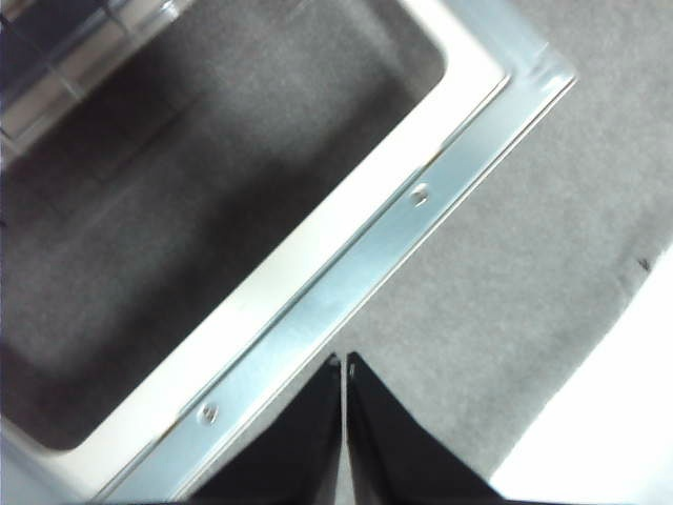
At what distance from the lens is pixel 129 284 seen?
0.220m

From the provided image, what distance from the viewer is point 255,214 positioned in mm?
231

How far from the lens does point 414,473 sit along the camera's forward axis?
0.232 ft

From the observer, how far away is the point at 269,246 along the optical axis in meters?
0.233

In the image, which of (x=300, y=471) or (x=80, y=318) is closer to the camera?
(x=300, y=471)

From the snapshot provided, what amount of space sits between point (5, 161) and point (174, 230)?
0.075 m

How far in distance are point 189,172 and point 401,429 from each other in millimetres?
177

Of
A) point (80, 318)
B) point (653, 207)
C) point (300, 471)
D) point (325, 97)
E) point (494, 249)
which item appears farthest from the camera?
point (653, 207)

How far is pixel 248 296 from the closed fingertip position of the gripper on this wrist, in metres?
0.077

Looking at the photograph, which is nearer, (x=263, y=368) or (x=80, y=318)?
(x=263, y=368)

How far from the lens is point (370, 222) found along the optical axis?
0.197 metres

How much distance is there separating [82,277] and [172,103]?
8.9cm

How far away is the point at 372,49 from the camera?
0.241 meters

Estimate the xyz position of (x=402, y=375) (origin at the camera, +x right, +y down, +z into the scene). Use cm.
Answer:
(3.0, 6.4, 24.9)

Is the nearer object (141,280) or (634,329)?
(141,280)

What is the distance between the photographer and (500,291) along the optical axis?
0.259 m

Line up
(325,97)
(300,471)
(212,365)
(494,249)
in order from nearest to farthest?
(300,471), (212,365), (325,97), (494,249)

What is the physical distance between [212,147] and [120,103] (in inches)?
1.73

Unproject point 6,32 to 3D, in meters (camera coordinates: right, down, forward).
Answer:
(-0.146, -0.096, 0.205)

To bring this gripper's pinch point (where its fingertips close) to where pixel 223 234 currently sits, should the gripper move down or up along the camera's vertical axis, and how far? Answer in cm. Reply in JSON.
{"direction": "up", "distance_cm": 3.9}

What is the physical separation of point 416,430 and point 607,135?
251mm

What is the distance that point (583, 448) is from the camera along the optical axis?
272 mm

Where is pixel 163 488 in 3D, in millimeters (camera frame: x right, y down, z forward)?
(-69, 90, 184)

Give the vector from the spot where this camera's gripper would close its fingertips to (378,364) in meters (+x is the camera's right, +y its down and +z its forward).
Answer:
(0.016, 0.028, 0.123)

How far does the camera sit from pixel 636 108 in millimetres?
274

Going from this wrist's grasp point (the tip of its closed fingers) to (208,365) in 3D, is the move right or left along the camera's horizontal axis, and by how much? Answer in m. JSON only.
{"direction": "left", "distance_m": 0.054}

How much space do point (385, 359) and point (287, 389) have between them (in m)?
0.052
